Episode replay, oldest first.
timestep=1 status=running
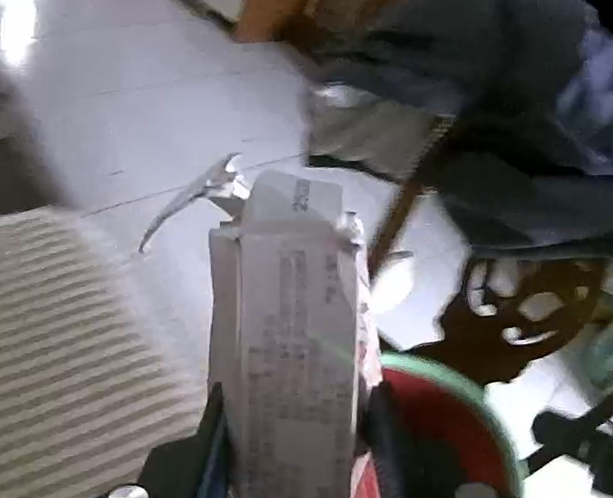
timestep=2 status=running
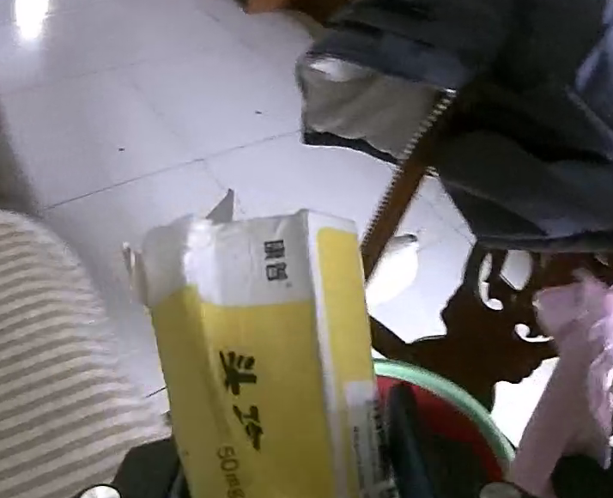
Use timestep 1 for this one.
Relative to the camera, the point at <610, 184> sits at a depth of 0.44 m.
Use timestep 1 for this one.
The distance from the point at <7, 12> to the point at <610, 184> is 2.70 m.
